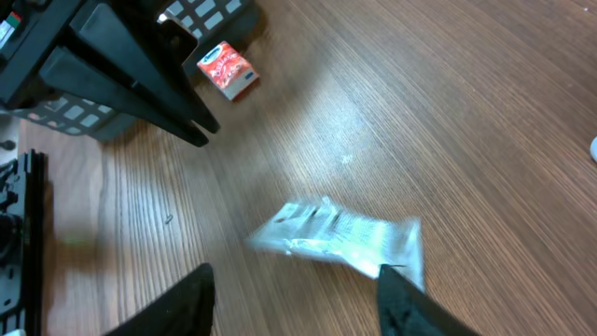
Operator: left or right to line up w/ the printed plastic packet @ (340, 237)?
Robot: right
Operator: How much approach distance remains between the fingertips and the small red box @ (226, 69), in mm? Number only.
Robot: 335
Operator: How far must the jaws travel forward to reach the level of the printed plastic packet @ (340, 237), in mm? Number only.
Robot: 163
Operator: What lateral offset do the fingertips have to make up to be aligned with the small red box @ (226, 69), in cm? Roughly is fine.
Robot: left by 9
